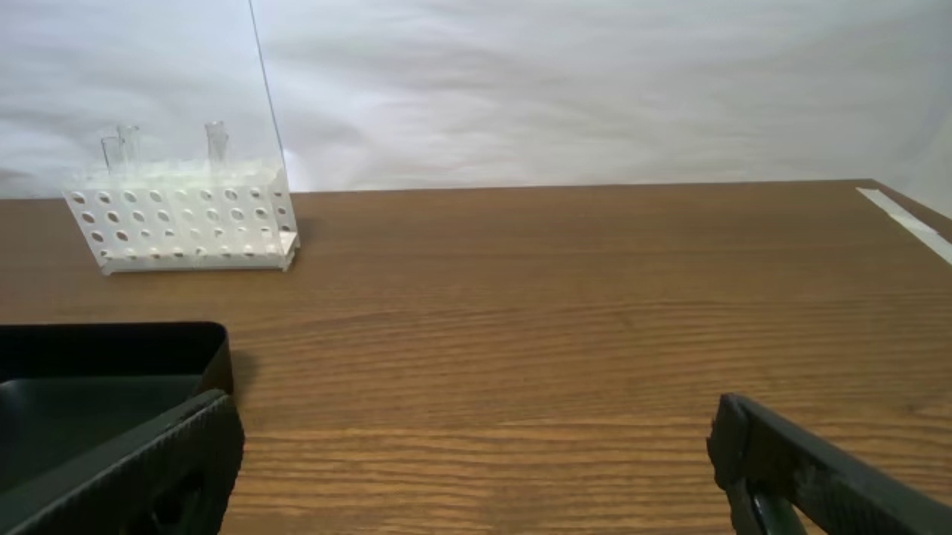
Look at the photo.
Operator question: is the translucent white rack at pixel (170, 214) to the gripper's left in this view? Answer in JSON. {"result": true}
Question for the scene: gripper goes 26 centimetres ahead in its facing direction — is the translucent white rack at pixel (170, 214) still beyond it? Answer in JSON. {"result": true}
